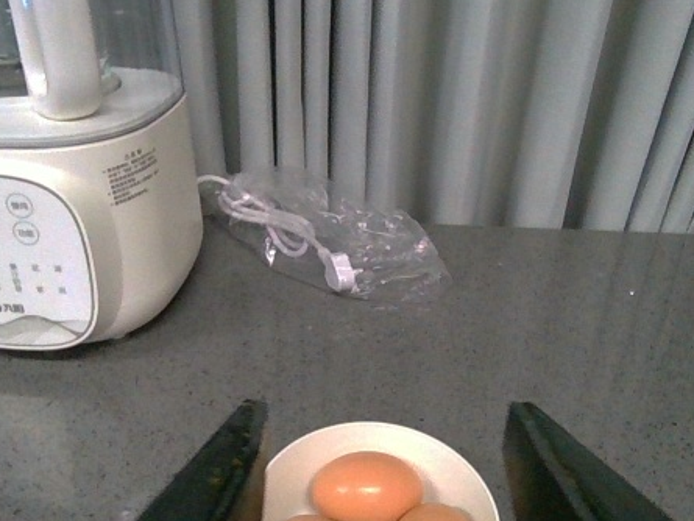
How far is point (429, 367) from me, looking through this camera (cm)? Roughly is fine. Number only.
46
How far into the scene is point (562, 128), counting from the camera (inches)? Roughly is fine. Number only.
25
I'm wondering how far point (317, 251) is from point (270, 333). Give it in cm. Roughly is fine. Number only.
11
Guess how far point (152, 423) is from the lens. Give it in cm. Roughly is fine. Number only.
40
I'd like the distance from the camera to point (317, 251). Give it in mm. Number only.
571
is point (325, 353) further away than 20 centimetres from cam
Yes.
